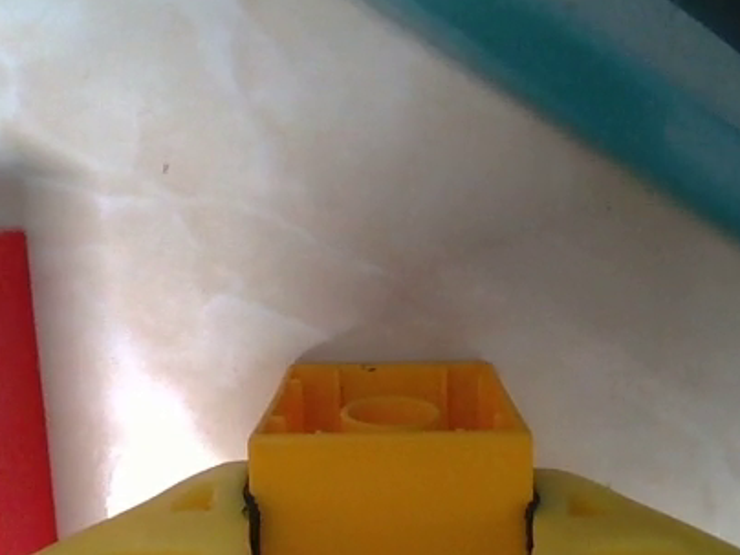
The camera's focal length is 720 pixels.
(1) Give the depth of the orange brick @ 391,462 relative to the camera. Give it in cm.
Solution: 8.0 cm
(2) From this vantage point, how far off is the bench @ 261,160 (cm)?
Solution: 10.8 cm
(3) Where along the depth axis is the point at 341,359, counting from the camera (cm)?
Solution: 11.3 cm
(4) How far away does the point at 519,239 sit from the point where this was shot (cm)?
Solution: 10.9 cm
